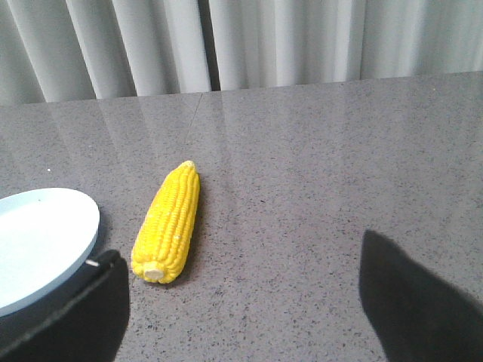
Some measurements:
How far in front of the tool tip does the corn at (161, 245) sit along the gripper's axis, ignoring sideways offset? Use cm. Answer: 19.3 cm
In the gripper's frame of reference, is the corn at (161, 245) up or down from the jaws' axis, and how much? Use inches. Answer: 4.3 in down
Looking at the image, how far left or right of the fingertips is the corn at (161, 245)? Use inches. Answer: 2.9 in left
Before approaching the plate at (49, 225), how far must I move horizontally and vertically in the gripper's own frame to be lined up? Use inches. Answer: 8.9 in left / 5.5 in down
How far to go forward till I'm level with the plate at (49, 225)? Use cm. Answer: 28.7 cm
